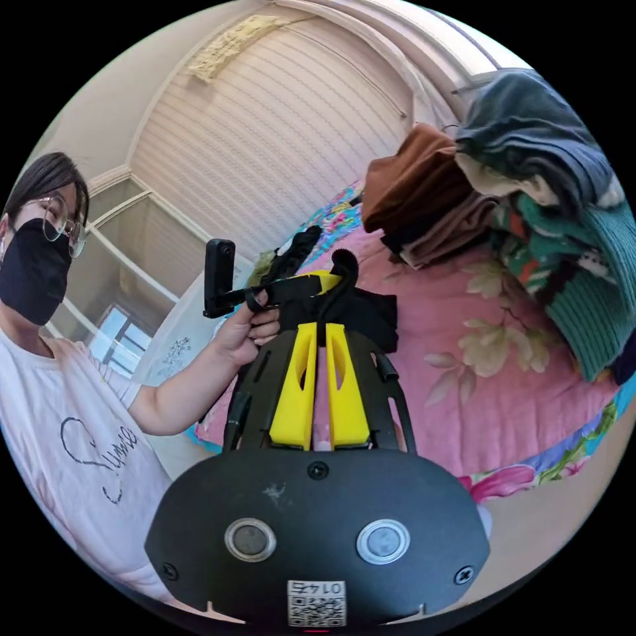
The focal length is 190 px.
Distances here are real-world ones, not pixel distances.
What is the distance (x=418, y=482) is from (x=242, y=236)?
2.336 meters

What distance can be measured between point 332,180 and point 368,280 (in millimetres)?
1563

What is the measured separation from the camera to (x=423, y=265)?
354 millimetres

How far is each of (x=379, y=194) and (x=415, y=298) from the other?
22.1cm

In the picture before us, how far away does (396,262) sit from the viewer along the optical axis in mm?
423

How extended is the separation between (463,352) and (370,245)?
0.446 m

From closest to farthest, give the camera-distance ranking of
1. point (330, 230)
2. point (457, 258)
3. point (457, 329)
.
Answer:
point (457, 329) < point (457, 258) < point (330, 230)

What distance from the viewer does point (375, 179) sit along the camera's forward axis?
0.331m

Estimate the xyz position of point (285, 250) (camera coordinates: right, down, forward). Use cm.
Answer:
(-27.0, -58.8, 135.6)

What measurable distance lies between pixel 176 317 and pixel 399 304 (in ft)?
5.508

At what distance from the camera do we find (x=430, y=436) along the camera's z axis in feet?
0.623

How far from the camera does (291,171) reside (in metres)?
1.364

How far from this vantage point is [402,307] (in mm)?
339

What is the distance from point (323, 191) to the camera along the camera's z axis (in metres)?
1.512

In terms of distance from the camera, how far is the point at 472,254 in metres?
0.272

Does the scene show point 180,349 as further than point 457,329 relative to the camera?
Yes

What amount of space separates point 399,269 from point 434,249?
99mm

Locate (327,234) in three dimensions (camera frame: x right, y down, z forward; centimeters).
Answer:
(4.1, -50.8, 95.8)

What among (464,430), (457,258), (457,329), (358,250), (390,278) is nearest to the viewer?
(464,430)

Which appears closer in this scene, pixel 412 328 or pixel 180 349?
pixel 412 328

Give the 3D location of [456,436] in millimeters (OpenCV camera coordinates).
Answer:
(167, 135, 166)

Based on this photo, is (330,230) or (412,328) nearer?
(412,328)

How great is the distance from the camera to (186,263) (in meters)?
1.956
